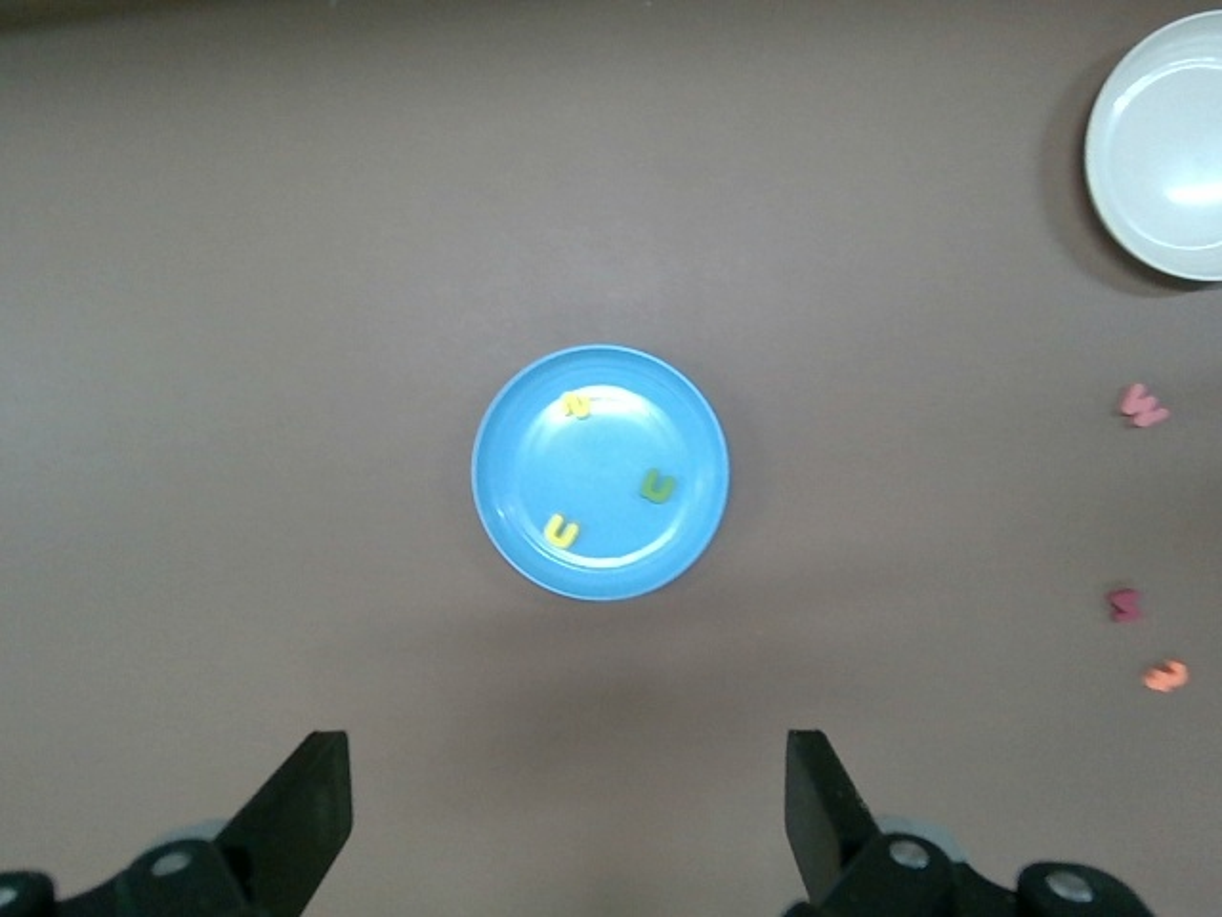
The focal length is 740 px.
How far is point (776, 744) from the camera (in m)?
0.606
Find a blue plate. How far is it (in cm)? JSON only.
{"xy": [600, 463], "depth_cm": 59.1}
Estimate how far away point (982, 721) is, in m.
0.604
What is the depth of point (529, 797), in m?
0.611
